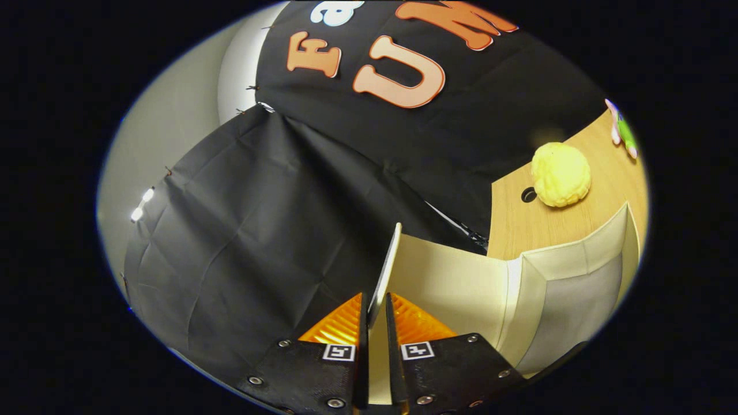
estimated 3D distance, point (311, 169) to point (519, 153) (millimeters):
815
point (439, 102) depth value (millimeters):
495
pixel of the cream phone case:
Cream phone case not visible
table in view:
1
